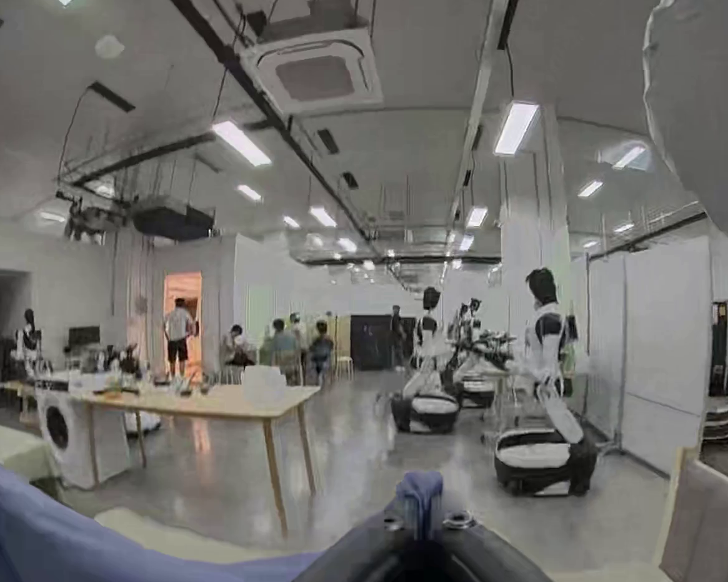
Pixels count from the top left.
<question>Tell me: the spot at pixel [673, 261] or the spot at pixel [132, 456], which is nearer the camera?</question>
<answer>The spot at pixel [673, 261].</answer>
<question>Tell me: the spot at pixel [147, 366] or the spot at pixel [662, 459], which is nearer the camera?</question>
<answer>The spot at pixel [662, 459].</answer>
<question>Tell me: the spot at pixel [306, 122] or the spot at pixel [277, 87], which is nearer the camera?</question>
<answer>The spot at pixel [277, 87].</answer>
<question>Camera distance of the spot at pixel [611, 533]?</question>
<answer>4.2 feet.</answer>
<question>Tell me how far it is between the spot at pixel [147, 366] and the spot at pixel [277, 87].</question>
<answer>10.5 feet.</answer>
